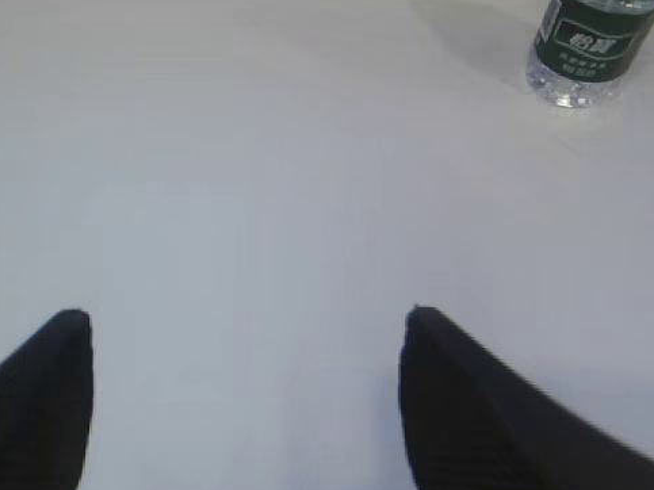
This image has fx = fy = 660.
how far to the bottle @ (595, 7) from the fingertips Answer: 13.7in.
